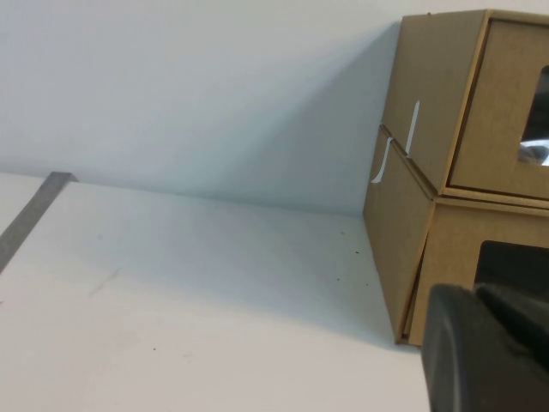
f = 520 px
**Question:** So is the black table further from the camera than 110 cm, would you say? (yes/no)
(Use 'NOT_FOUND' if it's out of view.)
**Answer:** NOT_FOUND

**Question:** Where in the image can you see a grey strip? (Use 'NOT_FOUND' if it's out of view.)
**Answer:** (30, 215)

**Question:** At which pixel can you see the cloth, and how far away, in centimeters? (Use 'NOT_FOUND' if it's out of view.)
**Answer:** NOT_FOUND

